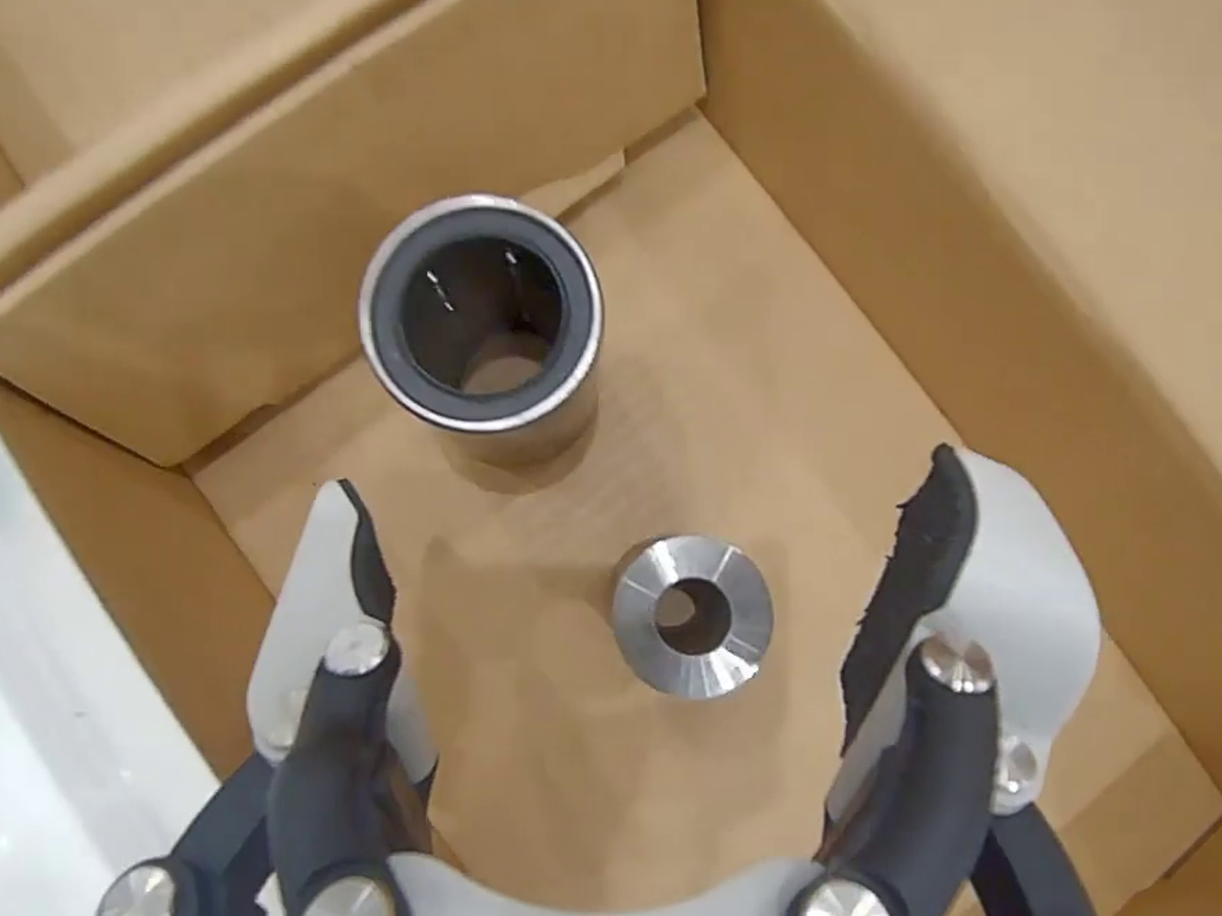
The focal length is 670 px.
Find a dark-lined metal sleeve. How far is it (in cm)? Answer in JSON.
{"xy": [483, 319], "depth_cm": 18.1}
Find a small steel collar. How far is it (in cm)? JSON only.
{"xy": [691, 621], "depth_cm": 16.3}
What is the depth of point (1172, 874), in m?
0.199
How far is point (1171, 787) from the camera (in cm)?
20.3
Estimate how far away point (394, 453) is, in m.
0.207
